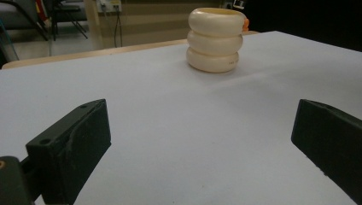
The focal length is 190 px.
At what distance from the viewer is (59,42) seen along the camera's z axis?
264.7 centimetres

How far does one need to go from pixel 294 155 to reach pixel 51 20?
3571 mm

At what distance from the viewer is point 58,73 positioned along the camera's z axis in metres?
0.315

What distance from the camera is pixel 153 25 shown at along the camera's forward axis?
159.1cm

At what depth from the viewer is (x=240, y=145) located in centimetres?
19.7

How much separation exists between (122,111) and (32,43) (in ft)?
10.617

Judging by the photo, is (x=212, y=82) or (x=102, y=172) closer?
(x=102, y=172)

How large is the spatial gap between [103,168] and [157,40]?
1632 millimetres

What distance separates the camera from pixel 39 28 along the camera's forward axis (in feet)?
8.833

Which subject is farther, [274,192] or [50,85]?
[50,85]

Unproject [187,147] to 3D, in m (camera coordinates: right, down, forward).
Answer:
(0.007, 0.047, 0.191)

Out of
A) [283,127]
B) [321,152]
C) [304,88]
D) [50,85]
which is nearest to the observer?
[321,152]

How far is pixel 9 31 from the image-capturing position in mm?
2935

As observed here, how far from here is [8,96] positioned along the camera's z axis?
250mm

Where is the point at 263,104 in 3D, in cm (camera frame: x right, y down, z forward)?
(11.8, 0.3, 26.6)

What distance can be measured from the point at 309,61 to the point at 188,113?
1.189 ft

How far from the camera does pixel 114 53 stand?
0.447 meters

